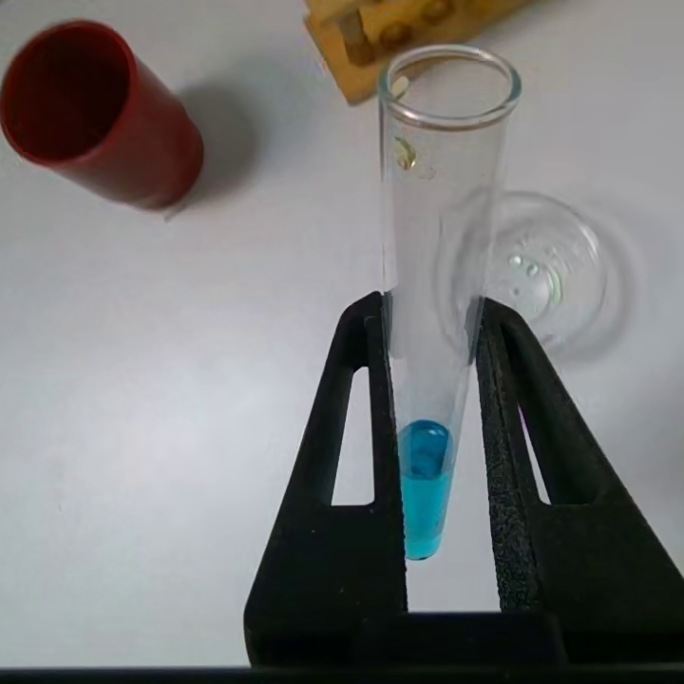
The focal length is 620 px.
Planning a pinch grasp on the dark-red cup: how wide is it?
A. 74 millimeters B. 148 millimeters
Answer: A. 74 millimeters
